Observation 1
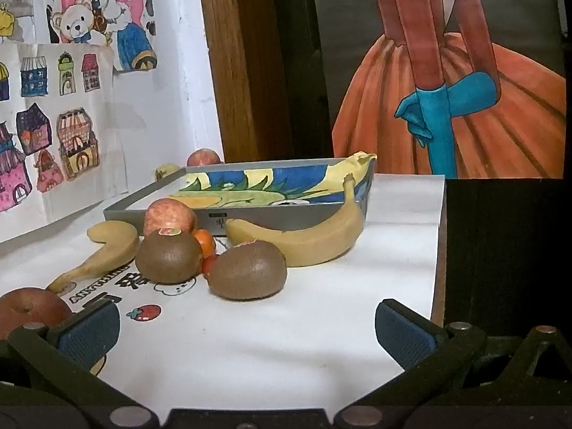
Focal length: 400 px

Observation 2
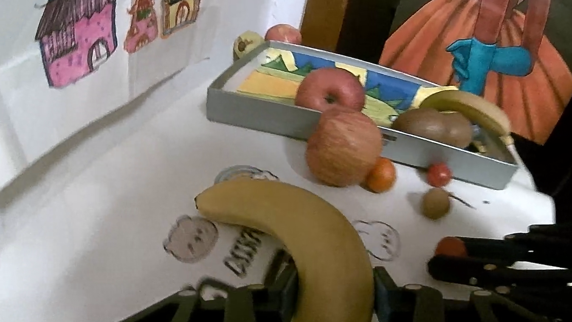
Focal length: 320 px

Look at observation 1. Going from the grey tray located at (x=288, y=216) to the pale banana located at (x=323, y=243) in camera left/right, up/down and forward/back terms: 2.7 centimetres right, 2.4 centimetres down and 6.5 centimetres back.
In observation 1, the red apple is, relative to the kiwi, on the left.
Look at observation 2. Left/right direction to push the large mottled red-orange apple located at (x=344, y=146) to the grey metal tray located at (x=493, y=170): right.
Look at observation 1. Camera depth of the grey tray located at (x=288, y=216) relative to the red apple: farther.
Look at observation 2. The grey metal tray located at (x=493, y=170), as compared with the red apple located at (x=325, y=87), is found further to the right in the image.
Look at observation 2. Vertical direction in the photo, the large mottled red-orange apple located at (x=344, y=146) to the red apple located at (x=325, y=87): up.
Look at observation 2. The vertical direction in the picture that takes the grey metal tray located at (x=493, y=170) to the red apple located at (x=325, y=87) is up.
